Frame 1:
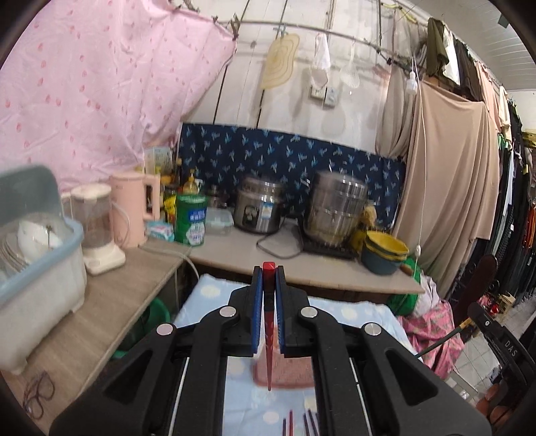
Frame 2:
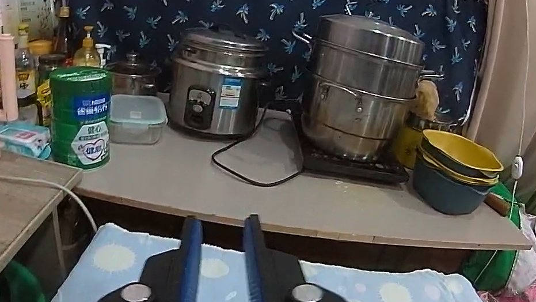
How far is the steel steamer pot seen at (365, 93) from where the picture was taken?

0.721 m.

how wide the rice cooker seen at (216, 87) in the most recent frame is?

0.224 m.

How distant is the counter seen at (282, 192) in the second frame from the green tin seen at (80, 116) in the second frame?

0.423 m.

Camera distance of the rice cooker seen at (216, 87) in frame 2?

0.834 m.

